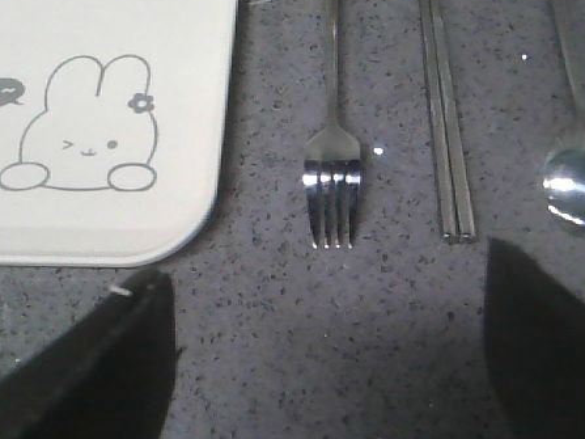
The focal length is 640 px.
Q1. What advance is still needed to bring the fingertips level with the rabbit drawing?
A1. about 170 mm

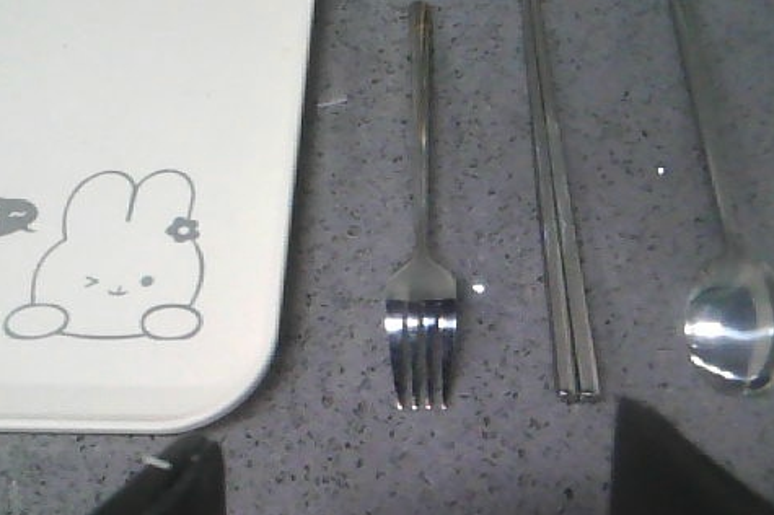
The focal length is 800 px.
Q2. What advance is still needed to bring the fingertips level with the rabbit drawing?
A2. about 168 mm

